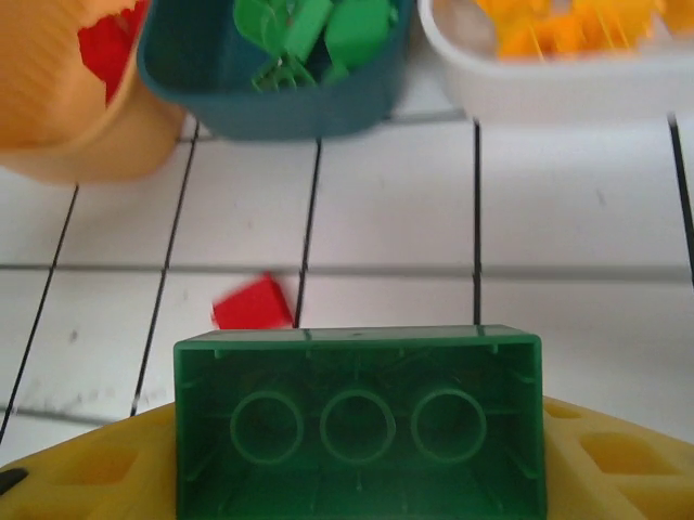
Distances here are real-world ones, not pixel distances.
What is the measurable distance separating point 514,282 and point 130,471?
200 mm

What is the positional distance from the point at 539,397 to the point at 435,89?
0.788 feet

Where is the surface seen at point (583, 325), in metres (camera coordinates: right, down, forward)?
(0.116, 0.030, 0.207)

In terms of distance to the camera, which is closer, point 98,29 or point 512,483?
point 512,483

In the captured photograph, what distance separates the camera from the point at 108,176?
0.977 feet

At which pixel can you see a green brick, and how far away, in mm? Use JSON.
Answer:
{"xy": [358, 424], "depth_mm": 82}

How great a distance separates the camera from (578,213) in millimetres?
224

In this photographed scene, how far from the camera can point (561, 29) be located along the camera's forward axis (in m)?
0.211

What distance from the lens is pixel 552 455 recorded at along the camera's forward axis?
2.80 inches

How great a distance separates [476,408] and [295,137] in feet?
0.712

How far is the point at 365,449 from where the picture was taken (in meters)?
0.078

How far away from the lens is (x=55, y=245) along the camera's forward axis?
32.0 centimetres

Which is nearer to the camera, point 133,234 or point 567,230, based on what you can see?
point 567,230

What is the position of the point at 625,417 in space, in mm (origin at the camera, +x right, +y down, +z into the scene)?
(126, 69, 191)

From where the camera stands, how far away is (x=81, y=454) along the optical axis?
0.230ft

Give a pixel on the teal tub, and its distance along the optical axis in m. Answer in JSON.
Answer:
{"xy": [272, 108], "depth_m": 0.223}

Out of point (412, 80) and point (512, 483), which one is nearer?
point (512, 483)

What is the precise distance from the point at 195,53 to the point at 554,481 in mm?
322

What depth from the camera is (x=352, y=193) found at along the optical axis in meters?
0.264
